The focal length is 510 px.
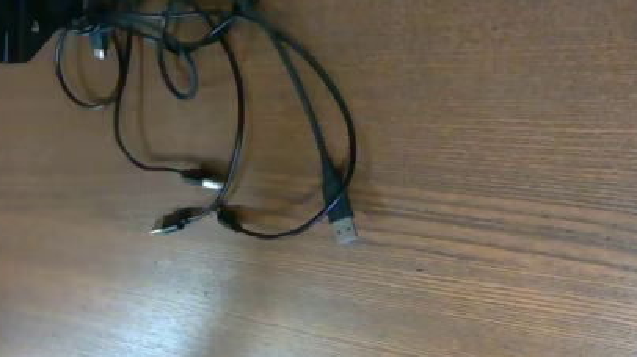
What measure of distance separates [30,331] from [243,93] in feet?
1.13

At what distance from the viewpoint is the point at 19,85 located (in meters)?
0.45

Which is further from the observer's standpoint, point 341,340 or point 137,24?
point 137,24

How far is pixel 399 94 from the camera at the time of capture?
0.28 m

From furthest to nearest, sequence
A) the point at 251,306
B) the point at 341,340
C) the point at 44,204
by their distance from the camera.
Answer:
the point at 44,204, the point at 251,306, the point at 341,340

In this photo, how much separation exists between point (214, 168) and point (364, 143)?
115mm

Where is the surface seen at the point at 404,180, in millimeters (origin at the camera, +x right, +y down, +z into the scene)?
(49, 2, 290)

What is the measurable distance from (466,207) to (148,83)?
0.24m

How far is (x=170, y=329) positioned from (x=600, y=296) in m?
0.31

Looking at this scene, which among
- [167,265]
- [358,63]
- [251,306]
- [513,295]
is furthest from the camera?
[167,265]

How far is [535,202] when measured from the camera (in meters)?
0.26

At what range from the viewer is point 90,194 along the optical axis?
423 mm

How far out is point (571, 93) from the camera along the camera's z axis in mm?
242

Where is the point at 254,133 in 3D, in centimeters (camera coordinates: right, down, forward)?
(-4.0, -2.8, 33.6)

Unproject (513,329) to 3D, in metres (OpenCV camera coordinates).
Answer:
(0.108, 0.084, 0.270)

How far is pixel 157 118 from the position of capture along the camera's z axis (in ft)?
1.23

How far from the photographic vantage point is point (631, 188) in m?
0.23

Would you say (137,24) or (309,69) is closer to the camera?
(309,69)

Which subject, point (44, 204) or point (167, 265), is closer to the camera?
point (167, 265)

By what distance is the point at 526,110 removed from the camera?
0.832 feet

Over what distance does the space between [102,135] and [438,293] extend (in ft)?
0.92

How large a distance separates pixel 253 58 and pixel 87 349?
31.1cm

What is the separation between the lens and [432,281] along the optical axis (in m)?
0.29
